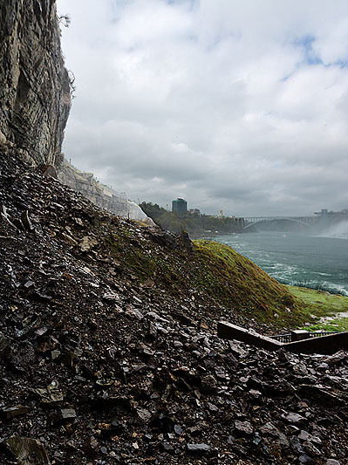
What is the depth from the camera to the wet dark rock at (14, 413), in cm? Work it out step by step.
Edges: (0, 416), (29, 407)
Actual size across the view ≈ 35.7 cm
Size in the image = sqrt((29 - 0)^2 + (416 - 407)^2) = 30 px
Focal length ≈ 250 px
Depth = focal length * actual size / size in the image = 250 * 35.7 / 30 = 297.5 cm
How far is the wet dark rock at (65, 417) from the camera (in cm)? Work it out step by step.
Edges: (50, 421), (77, 414)
Actual size across the view ≈ 33.8 cm
Size in the image = sqrt((77 - 50)^2 + (421 - 414)^2) = 28 px
Depth = focal length * actual size / size in the image = 250 * 33.8 / 28 = 301.8 cm
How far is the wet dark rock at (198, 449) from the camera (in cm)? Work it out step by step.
Edges: (186, 448), (211, 448)
Actual size across the view ≈ 29.2 cm
Size in the image = 211 - 186 = 25 px
Depth = focal length * actual size / size in the image = 250 * 29.2 / 25 = 292.0 cm
